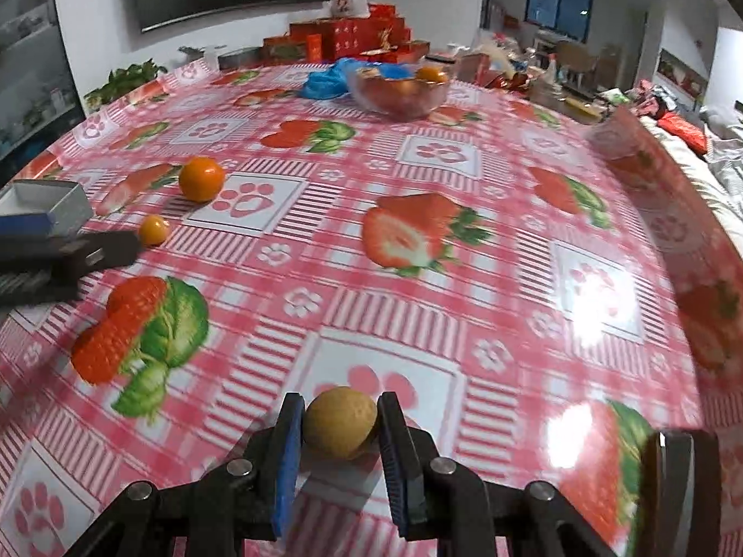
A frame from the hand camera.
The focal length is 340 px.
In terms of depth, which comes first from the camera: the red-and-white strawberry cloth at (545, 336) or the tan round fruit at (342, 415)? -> the tan round fruit
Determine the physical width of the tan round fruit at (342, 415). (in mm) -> around 23 millimeters
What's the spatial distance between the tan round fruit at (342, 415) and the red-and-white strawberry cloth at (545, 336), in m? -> around 0.119 meters
